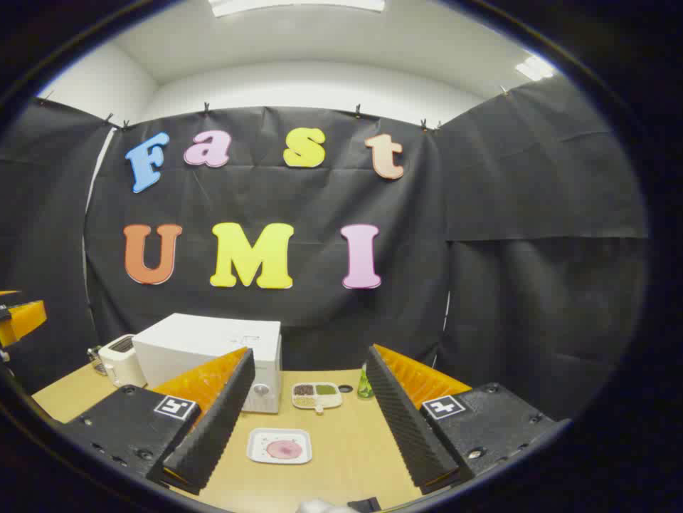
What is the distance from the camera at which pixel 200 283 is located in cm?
82.9

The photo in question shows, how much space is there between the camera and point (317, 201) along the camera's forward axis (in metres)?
0.99

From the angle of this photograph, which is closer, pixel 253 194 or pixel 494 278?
pixel 494 278

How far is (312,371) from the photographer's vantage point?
804 mm

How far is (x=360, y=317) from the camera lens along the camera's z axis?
0.99 meters

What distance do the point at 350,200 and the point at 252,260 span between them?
530mm

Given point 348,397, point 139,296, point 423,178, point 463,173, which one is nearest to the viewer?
point 348,397

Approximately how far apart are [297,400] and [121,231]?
1.10 meters

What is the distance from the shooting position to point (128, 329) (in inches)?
26.27

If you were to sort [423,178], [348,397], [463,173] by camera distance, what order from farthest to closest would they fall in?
[423,178]
[463,173]
[348,397]

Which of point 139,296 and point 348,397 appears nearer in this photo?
point 348,397

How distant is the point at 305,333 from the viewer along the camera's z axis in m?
0.94

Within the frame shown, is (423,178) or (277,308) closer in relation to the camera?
(277,308)

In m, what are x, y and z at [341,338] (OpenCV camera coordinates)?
(0.008, 0.418, 0.967)

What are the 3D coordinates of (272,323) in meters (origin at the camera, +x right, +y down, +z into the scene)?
(-0.232, 0.262, 0.730)

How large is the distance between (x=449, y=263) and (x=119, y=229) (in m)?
1.62

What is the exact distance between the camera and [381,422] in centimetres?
48.6

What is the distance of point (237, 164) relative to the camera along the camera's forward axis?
2.944 ft

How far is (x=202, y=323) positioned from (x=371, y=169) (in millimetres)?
1051

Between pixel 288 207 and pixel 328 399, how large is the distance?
2.851 ft

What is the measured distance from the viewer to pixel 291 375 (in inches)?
29.91

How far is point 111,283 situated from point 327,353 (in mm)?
1127

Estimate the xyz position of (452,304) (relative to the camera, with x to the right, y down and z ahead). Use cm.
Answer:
(56.5, 26.2, 101.7)
